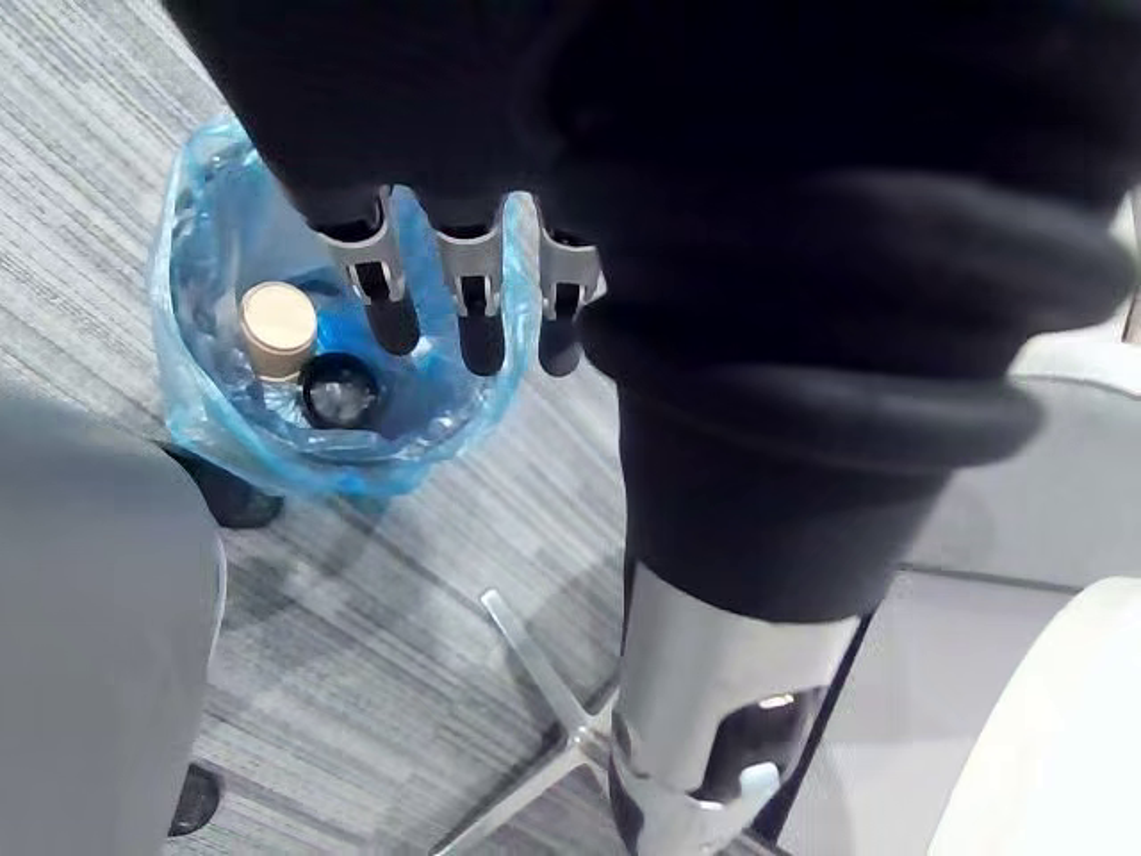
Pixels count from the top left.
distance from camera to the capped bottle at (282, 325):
45.4 centimetres
